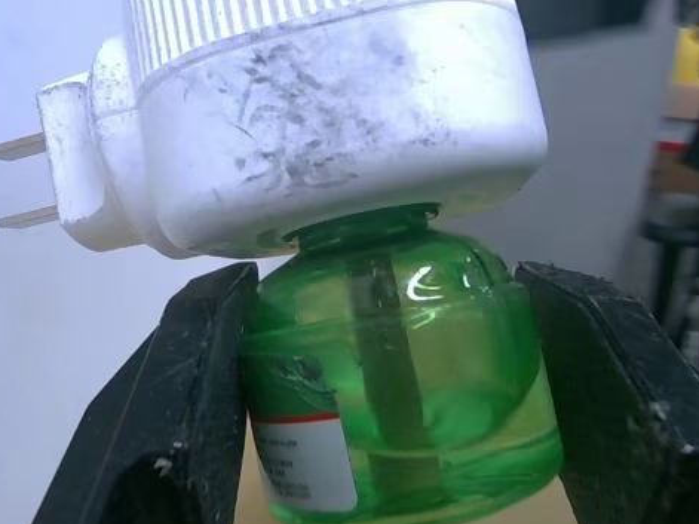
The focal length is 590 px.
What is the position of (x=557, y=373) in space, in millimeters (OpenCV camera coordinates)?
(28, 15, 82)

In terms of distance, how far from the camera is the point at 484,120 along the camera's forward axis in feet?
0.221

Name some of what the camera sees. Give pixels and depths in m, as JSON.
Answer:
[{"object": "green bottle", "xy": [402, 385], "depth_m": 0.072}, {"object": "mosquito repellent heater", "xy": [309, 71], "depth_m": 0.065}]

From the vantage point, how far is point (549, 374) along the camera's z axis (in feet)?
0.275

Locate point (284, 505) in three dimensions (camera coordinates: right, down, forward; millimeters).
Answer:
(-9, 32, 78)

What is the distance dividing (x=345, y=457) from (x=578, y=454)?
3.0 centimetres

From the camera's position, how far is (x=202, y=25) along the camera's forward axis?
0.067 m

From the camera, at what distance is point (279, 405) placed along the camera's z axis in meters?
0.075

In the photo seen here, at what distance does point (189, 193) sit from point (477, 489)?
0.166 ft

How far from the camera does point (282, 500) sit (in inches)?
3.09

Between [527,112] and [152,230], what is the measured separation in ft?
0.169

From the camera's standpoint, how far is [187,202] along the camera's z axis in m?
0.070

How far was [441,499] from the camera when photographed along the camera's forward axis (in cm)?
7.4

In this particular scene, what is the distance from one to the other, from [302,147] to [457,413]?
3.7cm

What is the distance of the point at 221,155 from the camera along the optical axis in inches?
2.65
